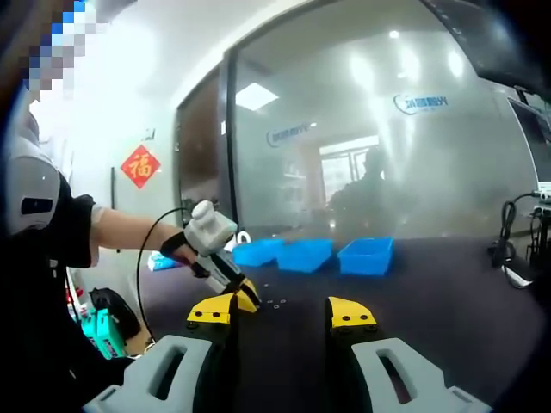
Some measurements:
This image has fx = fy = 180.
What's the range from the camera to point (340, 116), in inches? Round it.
26 in
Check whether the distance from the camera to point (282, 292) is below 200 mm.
Nope
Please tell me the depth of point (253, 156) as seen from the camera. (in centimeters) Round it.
97 cm
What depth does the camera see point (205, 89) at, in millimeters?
1311 mm
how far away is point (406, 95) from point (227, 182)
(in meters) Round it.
1.05 m
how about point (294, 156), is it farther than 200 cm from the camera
Nope
